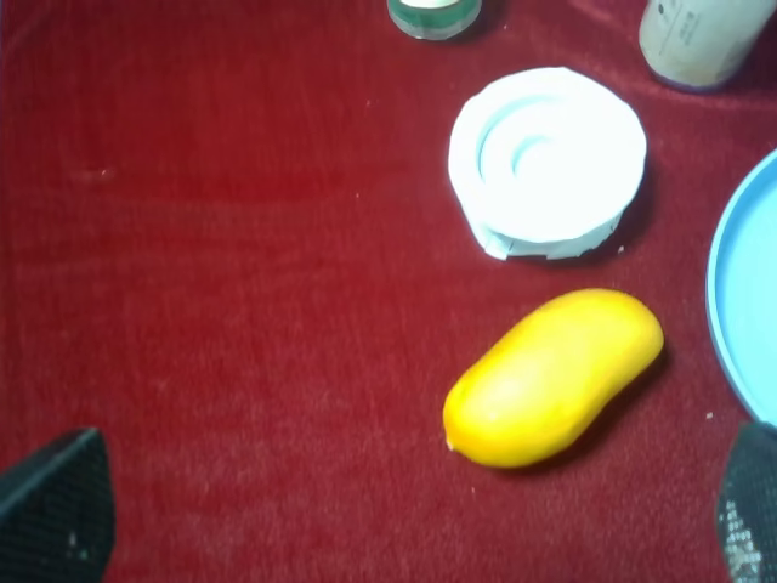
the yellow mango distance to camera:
345 millimeters
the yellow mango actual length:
114 millimeters
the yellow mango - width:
59 millimeters
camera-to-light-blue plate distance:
399 millimeters
